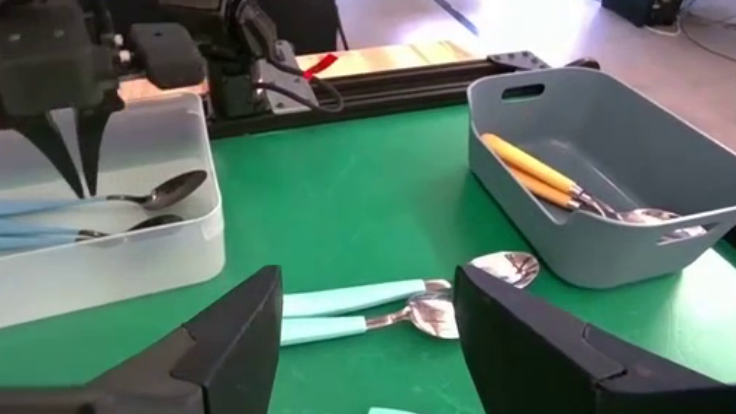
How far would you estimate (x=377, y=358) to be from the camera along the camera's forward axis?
301 mm

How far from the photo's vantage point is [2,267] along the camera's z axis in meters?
0.271

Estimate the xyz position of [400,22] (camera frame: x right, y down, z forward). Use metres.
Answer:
(0.202, -1.173, 3.010)

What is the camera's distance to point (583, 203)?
1.318 feet

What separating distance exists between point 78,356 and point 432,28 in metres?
2.959

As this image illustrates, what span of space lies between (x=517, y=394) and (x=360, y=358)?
230 mm

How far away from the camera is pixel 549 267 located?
36.5 centimetres

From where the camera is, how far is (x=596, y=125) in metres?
0.456

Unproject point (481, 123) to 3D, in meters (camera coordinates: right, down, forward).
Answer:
(0.105, -0.077, 0.446)

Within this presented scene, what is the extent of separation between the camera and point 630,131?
421mm

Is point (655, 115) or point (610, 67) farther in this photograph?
point (610, 67)

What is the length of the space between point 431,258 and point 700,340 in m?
0.183

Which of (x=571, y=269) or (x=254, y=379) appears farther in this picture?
(x=571, y=269)

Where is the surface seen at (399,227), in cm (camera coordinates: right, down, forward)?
(2.5, 1.7, 39.3)

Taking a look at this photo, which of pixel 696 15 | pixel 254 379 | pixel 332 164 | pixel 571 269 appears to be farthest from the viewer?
pixel 696 15

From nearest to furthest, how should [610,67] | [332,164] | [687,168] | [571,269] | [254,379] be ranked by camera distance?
[254,379] < [571,269] < [687,168] < [332,164] < [610,67]

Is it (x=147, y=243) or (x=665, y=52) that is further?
(x=665, y=52)

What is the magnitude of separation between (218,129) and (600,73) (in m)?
0.373

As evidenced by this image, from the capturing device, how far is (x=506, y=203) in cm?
39.4

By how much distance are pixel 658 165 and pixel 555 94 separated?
0.367ft

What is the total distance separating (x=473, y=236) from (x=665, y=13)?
333.0cm

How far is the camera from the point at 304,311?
313 millimetres

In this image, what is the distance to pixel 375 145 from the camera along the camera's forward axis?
1.587ft
